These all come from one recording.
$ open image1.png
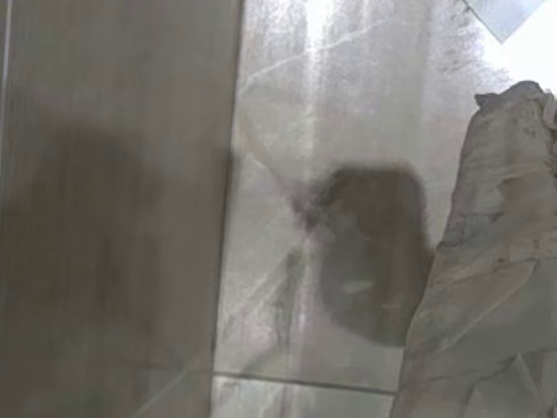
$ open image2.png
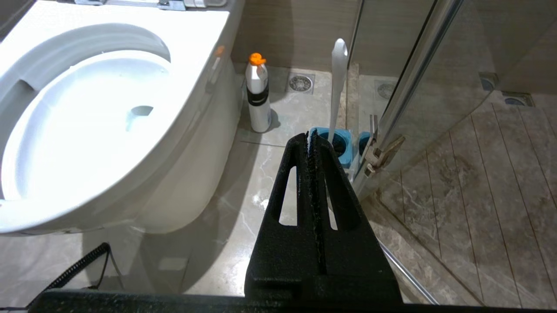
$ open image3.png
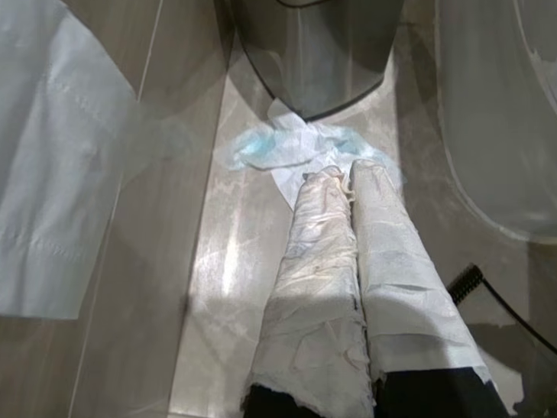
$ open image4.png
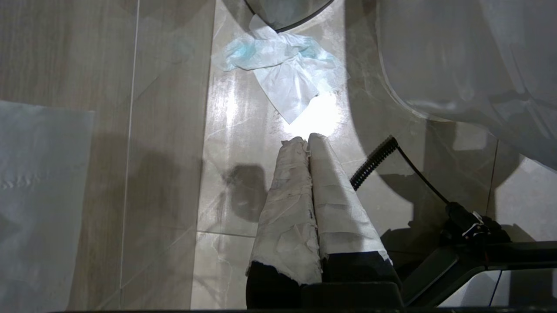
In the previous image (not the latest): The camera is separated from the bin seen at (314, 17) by 51.5 centimeters.
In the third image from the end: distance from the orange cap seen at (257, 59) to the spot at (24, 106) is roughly 48.1 centimeters
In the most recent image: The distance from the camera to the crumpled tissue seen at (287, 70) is 58.0 centimeters.
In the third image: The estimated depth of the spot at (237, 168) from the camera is 74.9 centimeters.
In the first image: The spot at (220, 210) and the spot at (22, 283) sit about 23.3 centimeters from each other.
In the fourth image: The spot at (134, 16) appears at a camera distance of 31.0 centimeters.
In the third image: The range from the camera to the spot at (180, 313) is 67.4 centimeters.
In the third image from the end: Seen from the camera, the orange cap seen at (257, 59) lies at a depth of 70.1 centimeters.
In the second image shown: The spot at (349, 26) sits 88.2 centimeters from the camera.
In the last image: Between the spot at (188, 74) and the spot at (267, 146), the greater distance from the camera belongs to the spot at (267, 146).
